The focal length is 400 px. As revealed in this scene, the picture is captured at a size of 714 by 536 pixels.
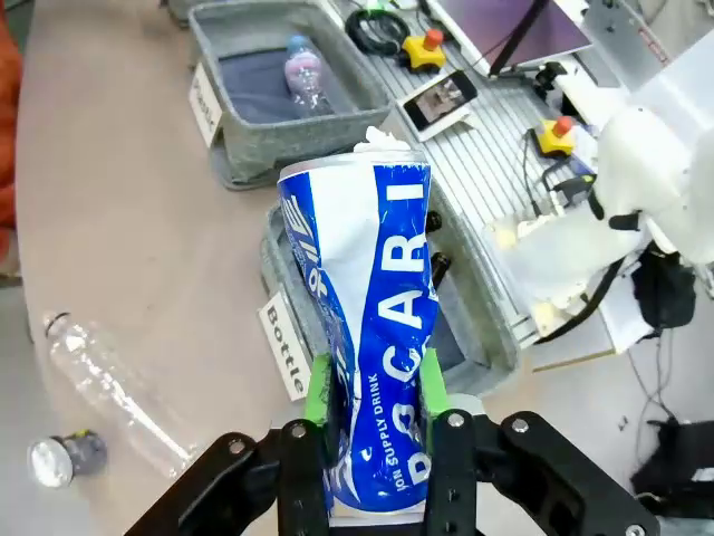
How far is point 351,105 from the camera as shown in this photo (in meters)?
0.577

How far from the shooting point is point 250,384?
43.7cm

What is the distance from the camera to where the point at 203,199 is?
0.495m

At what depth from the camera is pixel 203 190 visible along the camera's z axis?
0.499 m

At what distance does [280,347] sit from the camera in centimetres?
43.4

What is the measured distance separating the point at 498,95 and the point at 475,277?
0.634 meters

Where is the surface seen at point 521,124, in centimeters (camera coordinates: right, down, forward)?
(39.1, -35.8, 86.9)

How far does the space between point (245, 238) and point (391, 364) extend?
40.4 centimetres

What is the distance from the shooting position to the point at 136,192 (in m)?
0.475

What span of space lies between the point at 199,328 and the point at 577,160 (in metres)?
0.884

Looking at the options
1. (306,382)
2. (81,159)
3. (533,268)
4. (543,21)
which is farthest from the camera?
(543,21)

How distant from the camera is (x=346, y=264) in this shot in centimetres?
11.7

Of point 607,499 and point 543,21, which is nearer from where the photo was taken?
point 607,499

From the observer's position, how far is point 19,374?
1.038 meters

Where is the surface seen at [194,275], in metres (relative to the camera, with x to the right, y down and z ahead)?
(-0.197, 0.001, 0.461)

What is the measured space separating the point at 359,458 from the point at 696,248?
52.7cm

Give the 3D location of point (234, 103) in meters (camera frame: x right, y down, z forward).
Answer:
(-0.183, -0.253, 0.544)

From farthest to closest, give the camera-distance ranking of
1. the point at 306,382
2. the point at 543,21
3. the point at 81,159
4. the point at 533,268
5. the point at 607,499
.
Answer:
the point at 543,21 → the point at 533,268 → the point at 81,159 → the point at 306,382 → the point at 607,499

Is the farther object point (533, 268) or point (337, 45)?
point (533, 268)

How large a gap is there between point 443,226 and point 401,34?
62.2 centimetres

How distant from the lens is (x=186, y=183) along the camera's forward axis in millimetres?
496

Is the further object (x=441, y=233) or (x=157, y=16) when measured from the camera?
(x=157, y=16)

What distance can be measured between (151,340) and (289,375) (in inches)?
6.66
